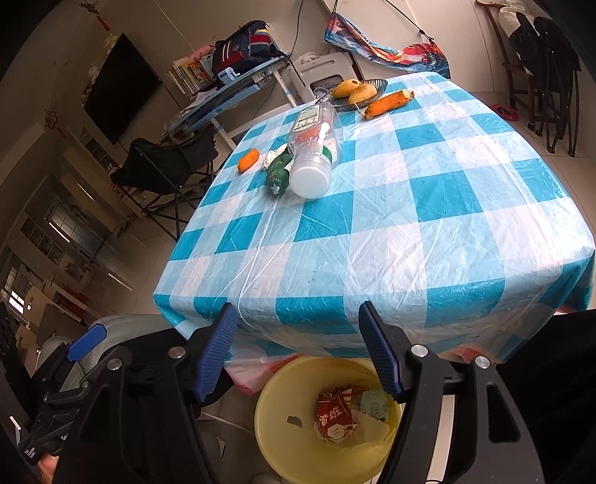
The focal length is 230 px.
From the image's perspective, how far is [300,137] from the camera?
0.699ft

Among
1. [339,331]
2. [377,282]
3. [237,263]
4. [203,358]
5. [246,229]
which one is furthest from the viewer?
[246,229]

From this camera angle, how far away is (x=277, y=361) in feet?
1.14

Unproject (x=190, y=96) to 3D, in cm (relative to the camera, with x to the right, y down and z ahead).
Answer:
(-73.6, -104.8, 118.4)

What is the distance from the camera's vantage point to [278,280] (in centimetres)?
18.2

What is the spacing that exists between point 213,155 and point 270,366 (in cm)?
110.6

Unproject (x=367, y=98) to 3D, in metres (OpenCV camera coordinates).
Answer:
(0.113, -0.248, 0.304)

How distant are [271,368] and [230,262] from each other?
0.744ft

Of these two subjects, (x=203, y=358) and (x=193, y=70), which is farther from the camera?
(x=193, y=70)

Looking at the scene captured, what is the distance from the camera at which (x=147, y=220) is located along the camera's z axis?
2233mm

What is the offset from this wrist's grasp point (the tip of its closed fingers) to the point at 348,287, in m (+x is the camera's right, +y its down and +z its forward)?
(0.032, -0.012, 0.019)

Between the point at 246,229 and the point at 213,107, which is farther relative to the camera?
the point at 213,107

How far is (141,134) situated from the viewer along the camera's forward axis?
168.6cm

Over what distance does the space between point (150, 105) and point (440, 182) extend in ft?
7.40

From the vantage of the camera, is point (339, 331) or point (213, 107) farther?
point (213, 107)

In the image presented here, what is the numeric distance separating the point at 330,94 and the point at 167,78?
1.70 m

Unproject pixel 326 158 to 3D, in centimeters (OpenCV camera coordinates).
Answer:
(2.7, -8.6, 20.1)

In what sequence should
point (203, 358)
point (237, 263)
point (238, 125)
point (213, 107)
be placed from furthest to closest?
point (238, 125) → point (213, 107) → point (237, 263) → point (203, 358)

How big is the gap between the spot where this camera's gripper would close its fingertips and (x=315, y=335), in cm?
7.5

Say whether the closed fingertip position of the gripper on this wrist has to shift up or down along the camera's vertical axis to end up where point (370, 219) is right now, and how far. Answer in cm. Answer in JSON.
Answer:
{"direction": "up", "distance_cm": 6.1}

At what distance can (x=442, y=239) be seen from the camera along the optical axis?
132 millimetres

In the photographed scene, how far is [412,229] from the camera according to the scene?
150mm

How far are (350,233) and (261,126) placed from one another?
44.3 centimetres

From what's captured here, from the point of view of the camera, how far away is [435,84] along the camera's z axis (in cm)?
27.3

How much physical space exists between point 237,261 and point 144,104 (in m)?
2.21

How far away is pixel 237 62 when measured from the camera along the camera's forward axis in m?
0.78

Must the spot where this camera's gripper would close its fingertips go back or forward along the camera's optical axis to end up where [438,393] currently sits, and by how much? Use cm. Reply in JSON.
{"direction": "back", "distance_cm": 7.9}
